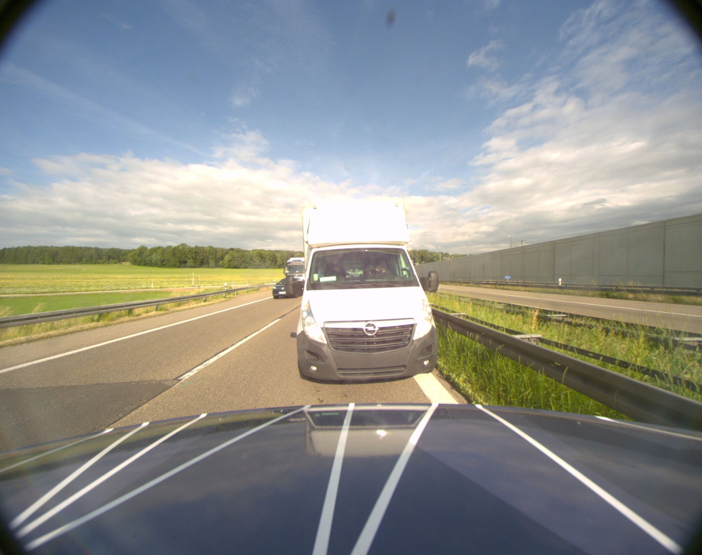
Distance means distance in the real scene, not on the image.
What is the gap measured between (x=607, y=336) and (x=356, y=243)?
436cm

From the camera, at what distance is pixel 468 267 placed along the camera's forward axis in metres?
50.3

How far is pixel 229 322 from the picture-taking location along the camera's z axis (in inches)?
393

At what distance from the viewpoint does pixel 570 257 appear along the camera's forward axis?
1078 inches

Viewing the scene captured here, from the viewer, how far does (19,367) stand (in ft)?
17.4

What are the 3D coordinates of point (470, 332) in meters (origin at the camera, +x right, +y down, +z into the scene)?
(1.89, 0.84, 3.96)

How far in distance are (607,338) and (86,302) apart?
48730 millimetres

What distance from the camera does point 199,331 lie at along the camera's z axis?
27.9 feet

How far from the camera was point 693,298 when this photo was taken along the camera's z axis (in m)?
13.2

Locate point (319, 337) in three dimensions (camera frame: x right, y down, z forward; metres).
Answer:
(-0.41, 0.70, 3.05)

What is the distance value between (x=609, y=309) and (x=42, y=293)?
71.4m

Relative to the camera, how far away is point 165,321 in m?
10.8

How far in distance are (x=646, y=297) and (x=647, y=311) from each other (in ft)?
20.7

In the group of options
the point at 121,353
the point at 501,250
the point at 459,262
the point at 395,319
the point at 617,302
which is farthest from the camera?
the point at 459,262

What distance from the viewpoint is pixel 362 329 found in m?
3.01

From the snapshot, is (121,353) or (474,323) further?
(121,353)

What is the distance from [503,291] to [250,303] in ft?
79.3

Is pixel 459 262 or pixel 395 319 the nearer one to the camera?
pixel 395 319

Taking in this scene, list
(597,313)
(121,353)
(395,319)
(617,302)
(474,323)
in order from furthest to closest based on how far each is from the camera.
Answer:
(617,302) > (597,313) > (121,353) > (474,323) > (395,319)

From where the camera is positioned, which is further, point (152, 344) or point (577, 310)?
point (577, 310)

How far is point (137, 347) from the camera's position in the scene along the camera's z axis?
258 inches

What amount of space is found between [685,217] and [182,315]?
34.1 metres

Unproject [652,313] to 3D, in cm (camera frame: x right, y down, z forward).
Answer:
(1322, 144, 1085)
